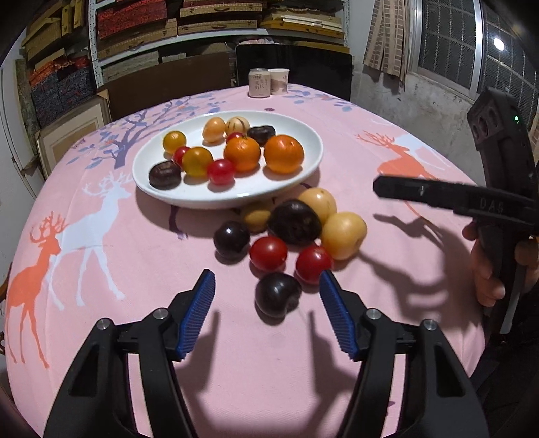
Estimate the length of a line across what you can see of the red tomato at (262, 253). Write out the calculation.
True size: about 2.9 cm
Edge pixels: (249, 253), (287, 253)
Size in pixels = 287 - 249 = 38 px
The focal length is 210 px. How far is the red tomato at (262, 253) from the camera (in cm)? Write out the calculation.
Depth = focal length * true size / size in pixels = 210 * 2.9 / 38 = 16.0 cm
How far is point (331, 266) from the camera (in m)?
0.151
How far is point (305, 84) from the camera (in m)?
1.282
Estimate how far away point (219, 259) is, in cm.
17.5
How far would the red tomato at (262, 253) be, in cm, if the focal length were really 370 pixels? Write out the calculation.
Depth = focal length * true size / size in pixels = 370 * 2.9 / 38 = 28.2 cm
